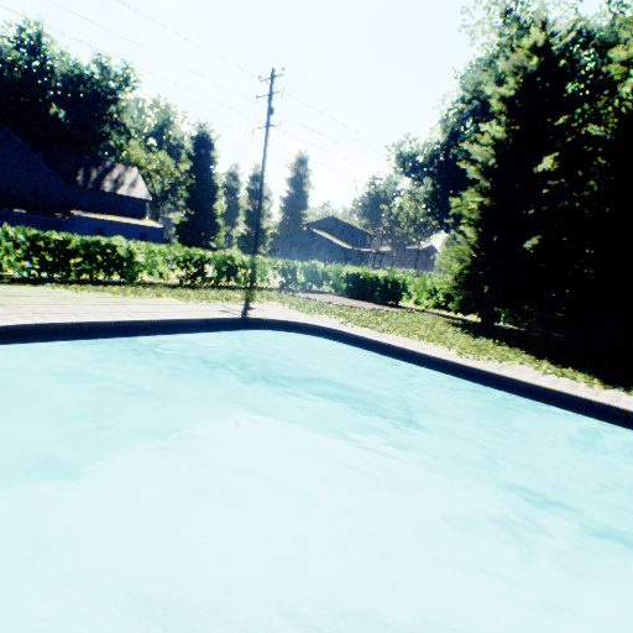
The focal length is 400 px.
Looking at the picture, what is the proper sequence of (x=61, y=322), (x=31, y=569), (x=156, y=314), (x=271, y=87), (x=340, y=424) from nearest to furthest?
(x=31, y=569)
(x=61, y=322)
(x=156, y=314)
(x=340, y=424)
(x=271, y=87)

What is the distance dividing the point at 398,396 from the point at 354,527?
435cm

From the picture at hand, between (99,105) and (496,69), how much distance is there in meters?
54.8

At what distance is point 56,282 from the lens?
46.7ft

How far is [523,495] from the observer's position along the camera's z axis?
886 cm

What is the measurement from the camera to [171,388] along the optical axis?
1083 cm

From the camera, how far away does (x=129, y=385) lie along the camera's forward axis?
992cm

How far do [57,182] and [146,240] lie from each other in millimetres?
10996

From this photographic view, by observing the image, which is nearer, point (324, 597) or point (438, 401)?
point (324, 597)

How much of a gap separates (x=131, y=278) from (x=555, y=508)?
54.4ft

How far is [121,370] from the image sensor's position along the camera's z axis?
9.71m

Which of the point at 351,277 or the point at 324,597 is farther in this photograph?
the point at 351,277

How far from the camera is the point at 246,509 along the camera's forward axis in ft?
24.4

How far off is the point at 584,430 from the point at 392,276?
1556 cm

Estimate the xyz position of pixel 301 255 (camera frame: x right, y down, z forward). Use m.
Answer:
(-2.67, -10.08, 66.39)

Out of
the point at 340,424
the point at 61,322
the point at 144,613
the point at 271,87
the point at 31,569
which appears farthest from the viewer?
the point at 271,87

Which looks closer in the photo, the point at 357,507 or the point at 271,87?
the point at 357,507

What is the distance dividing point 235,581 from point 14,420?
19.7 ft

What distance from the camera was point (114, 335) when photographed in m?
9.43

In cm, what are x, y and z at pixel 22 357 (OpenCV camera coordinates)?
(-614, 88, 809)

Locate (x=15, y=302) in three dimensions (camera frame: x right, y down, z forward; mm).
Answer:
(-7877, -353, 10173)

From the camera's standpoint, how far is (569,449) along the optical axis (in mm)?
8286

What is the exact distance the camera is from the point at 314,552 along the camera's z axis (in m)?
6.47
